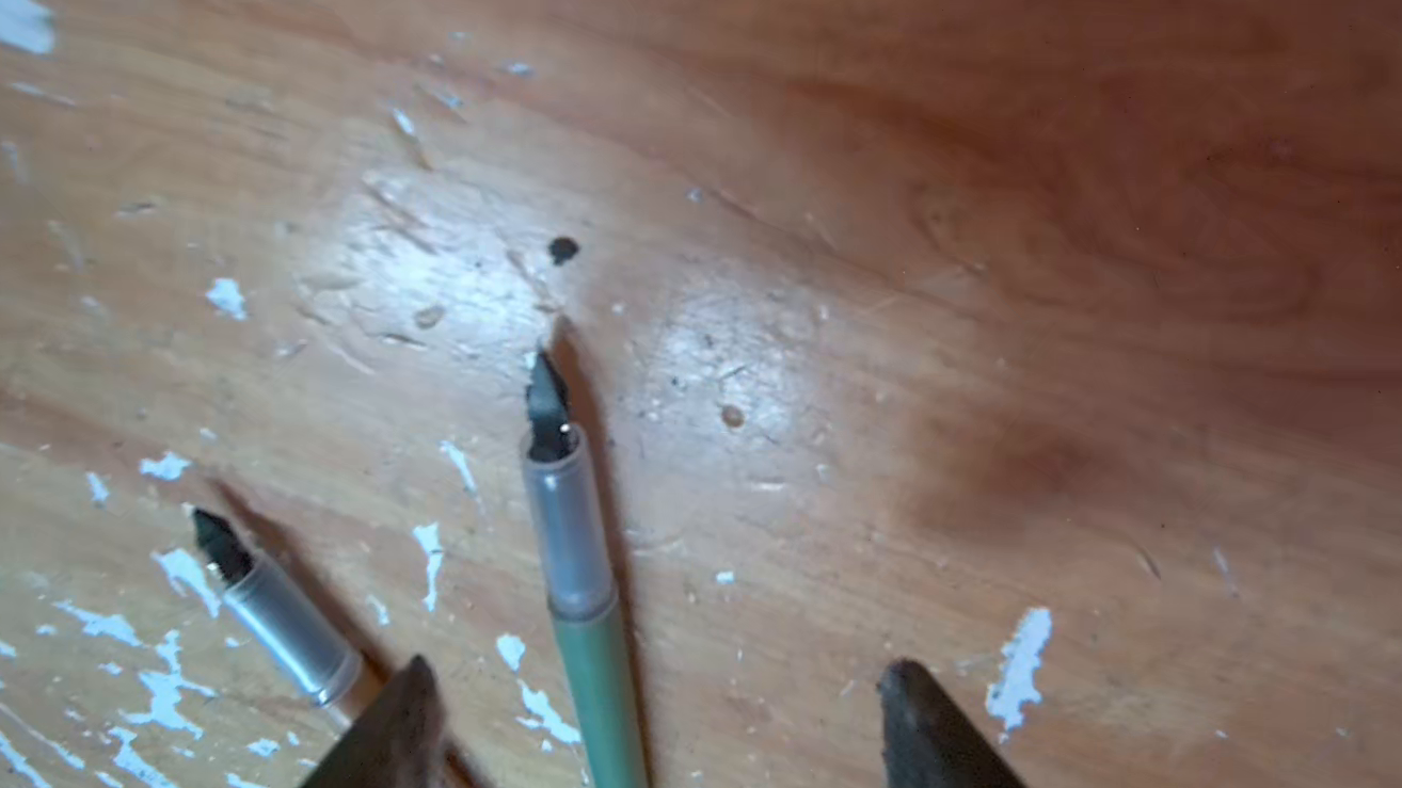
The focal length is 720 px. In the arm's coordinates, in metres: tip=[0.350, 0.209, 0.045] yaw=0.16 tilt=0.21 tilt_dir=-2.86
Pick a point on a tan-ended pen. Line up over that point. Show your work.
Tan-ended pen: at (316, 657)
Spot straight below the gripper: (686, 540)
Gap right in the picture ≈ -0.072 m
Gap up in the picture ≈ -0.036 m
Picture right, in the arm's axes = (cos(yaw), sin(yaw)) = (cos(0.16), sin(0.16)) = (0.987, 0.159)
Picture up, in the arm's axes = (-sin(yaw), cos(yaw)) = (-0.159, 0.987)
Move = gap right · picture right + gap up · picture up = -0.072 · (0.987, 0.159) + (-0.036) · (-0.159, 0.987) = (-0.065, -0.047) m
New position = tip + move = (0.350, 0.209) + (-0.065, -0.047) = (0.285, 0.162) m
Length of the move = √((-0.065)² + (-0.047)²) = 0.080 m
Lined up before the move (within 0.02 m)? 0.080 ≥ 0.02, so no
